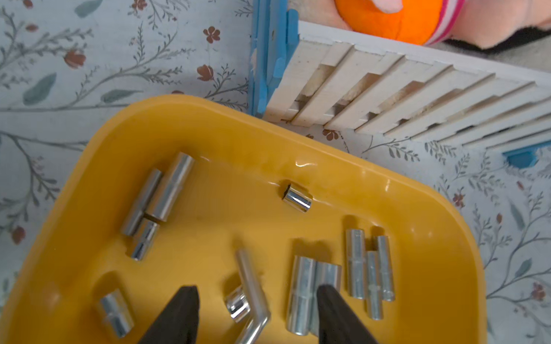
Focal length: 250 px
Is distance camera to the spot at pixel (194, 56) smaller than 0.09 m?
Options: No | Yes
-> No
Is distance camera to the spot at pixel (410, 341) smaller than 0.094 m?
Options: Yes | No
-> No
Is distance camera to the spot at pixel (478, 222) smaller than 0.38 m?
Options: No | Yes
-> Yes
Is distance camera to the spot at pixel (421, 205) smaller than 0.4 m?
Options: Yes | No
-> Yes
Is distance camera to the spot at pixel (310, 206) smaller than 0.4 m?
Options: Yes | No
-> Yes
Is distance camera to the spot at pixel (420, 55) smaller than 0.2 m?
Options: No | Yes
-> Yes
